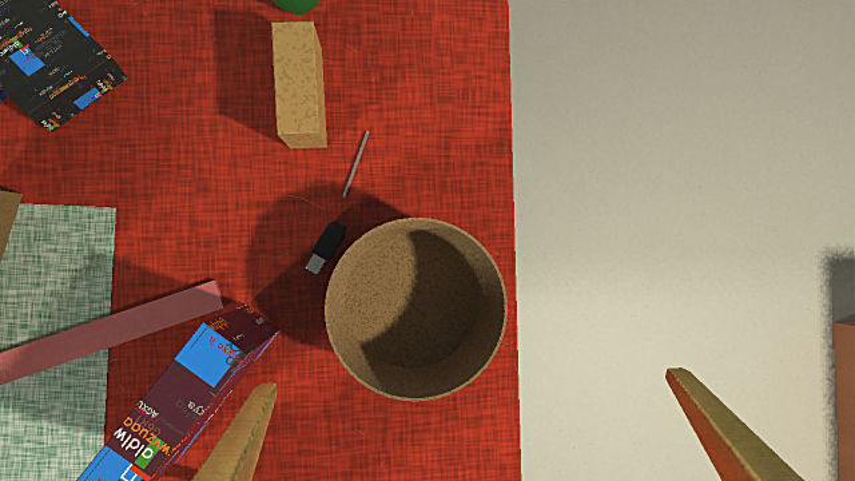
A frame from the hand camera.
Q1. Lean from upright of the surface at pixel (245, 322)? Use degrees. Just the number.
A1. 0

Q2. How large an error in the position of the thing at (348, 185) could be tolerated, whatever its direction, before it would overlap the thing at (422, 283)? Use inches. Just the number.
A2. 1.9

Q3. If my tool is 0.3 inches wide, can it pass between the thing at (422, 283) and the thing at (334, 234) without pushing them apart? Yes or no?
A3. Yes.

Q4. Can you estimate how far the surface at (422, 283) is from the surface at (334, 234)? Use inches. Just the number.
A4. 3.6

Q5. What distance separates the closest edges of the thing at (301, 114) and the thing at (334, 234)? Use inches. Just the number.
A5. 2.7

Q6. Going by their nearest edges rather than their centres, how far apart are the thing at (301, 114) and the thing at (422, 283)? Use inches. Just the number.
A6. 3.5

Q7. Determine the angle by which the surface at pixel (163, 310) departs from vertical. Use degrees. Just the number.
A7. 90

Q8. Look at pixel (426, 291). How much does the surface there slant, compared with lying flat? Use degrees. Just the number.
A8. 0

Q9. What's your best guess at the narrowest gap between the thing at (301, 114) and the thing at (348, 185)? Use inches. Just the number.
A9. 1.1

